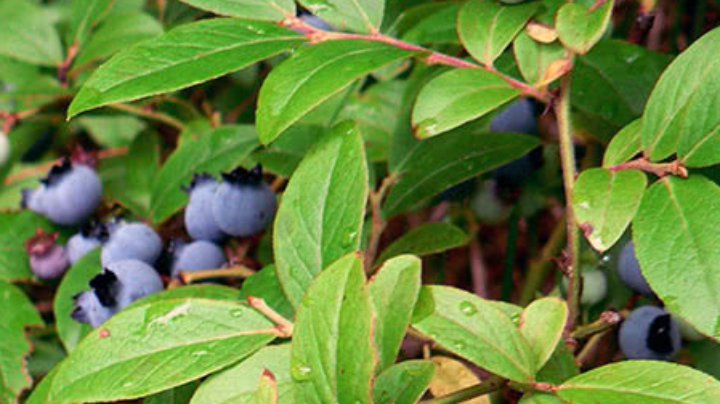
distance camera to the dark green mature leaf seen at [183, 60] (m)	0.143
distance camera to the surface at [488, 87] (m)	0.149
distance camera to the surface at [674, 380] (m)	0.133
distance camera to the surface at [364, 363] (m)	0.123
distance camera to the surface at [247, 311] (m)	0.147
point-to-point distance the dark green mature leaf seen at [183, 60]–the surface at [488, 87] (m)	0.031
